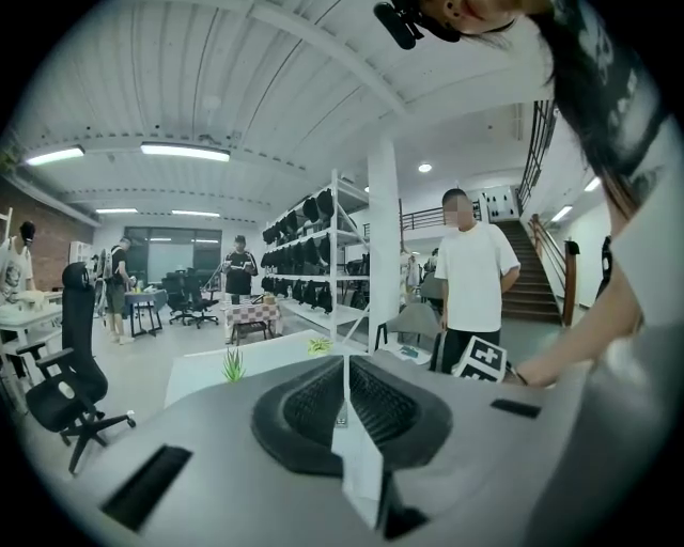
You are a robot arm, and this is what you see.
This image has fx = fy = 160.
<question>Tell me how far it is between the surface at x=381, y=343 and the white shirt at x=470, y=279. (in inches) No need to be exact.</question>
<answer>38</answer>
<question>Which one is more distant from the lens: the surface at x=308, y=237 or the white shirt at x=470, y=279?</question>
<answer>surface at x=308, y=237</answer>
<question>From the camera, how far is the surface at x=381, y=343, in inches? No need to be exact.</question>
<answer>55</answer>
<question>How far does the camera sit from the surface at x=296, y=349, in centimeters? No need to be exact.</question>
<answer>60</answer>
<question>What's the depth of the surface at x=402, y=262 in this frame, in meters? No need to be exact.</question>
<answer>1.72</answer>
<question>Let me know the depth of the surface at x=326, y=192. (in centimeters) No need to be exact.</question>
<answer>132</answer>
